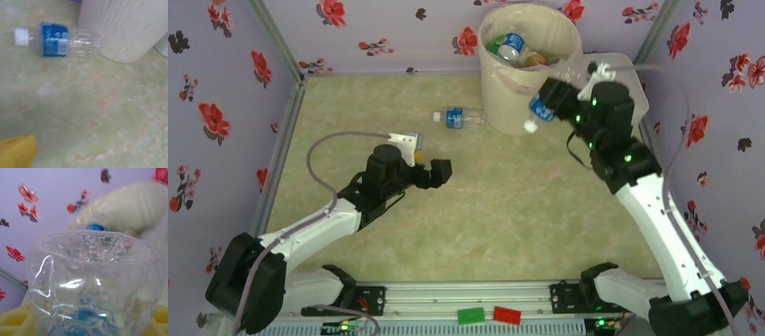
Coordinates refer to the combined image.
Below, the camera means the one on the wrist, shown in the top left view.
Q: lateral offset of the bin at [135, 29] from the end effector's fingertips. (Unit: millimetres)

Measured sideways from the fingers, the position of the bin at [135, 29] is 55 mm right.

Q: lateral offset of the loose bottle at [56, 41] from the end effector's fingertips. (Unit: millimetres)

Measured sideways from the fingers, the position of the loose bottle at [56, 41] is 94 mm left.

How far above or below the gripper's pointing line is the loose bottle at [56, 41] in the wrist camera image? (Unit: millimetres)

On the wrist cam picture, the loose bottle at [56, 41] is away from where the fingers aim, vertically, by 20 mm up.

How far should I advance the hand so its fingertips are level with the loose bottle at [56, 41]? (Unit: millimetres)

The forward distance from the fingertips along the tool axis to the loose bottle at [56, 41] is 197 mm.

